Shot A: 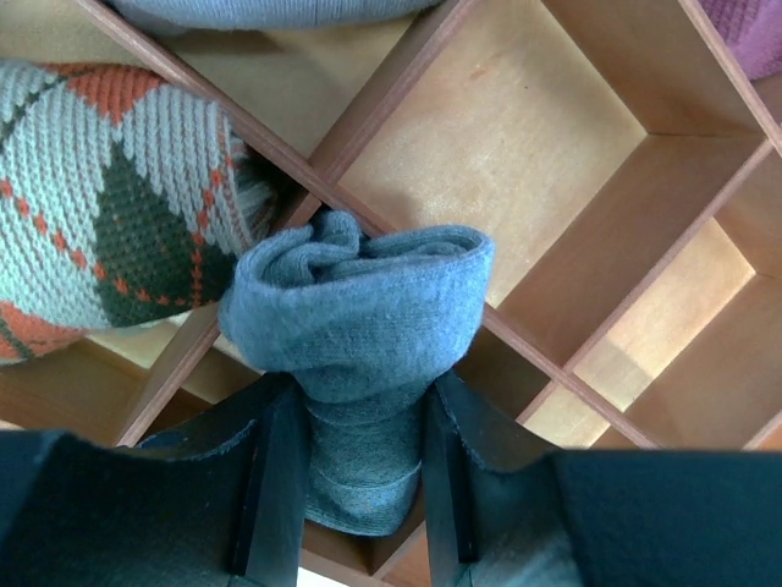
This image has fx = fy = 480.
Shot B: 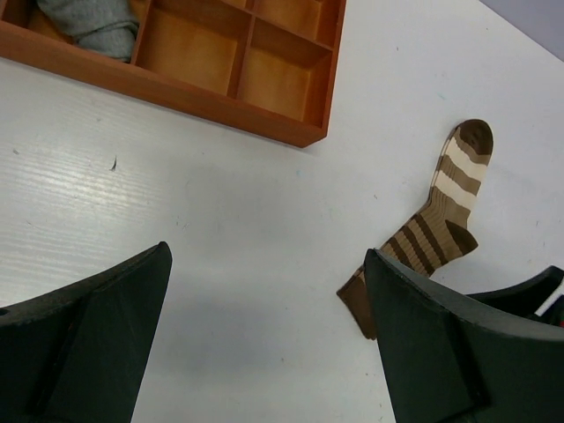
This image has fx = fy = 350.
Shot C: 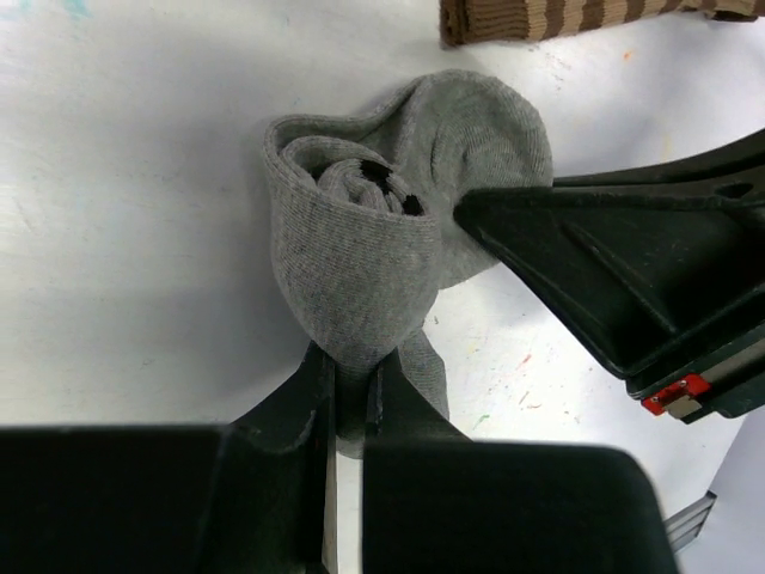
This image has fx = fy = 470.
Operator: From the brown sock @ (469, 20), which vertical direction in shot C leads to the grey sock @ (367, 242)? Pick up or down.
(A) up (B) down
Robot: B
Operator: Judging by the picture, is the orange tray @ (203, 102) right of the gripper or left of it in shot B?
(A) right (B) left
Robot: B
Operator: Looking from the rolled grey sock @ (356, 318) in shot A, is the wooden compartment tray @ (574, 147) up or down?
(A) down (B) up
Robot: B
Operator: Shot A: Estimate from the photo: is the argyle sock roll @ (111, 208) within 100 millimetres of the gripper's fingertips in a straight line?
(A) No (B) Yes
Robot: B
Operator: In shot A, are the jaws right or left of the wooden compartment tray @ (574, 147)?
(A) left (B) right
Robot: A
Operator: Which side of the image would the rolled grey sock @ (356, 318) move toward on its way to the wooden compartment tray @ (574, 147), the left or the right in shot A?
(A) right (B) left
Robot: A
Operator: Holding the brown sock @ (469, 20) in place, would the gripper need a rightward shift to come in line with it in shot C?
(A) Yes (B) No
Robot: A
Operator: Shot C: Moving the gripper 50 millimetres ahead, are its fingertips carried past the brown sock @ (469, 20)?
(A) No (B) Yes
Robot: A
